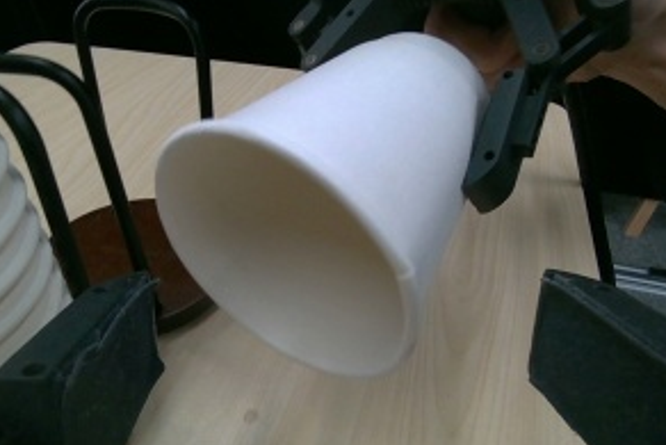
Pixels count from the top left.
Input: Determine whether the cup at (375, 151) is narrower than 4 centimeters. True or false?
Output: False.
Input: distance from camera to the cup at (375, 151)?
Output: Around 11.3 centimeters.
